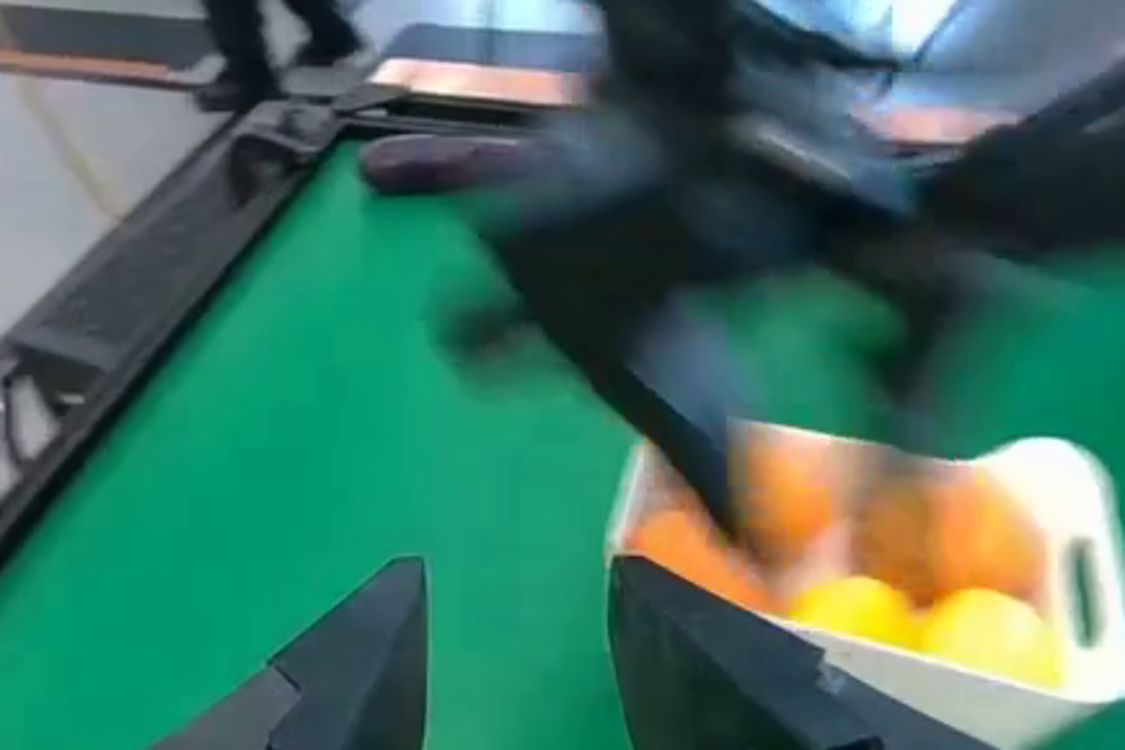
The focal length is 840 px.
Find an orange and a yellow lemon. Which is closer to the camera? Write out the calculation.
Orange: at (676, 536), depth ≈ 38.3 cm
Yellow lemon: at (991, 634), depth ≈ 34.6 cm
Comparison: 34.6 < 38.3
Closer: yellow lemon
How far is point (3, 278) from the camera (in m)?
2.182
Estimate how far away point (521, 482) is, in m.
0.482
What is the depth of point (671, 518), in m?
0.393
